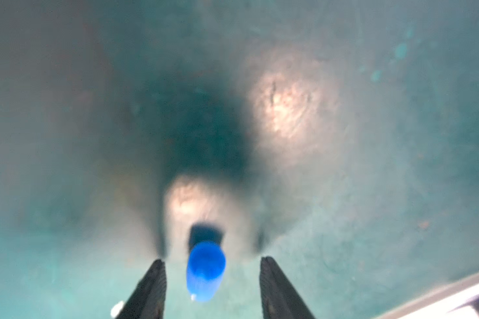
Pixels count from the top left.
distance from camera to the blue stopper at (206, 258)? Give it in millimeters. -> 92 mm, roughly.
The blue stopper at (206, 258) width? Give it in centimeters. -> About 1.5 cm.
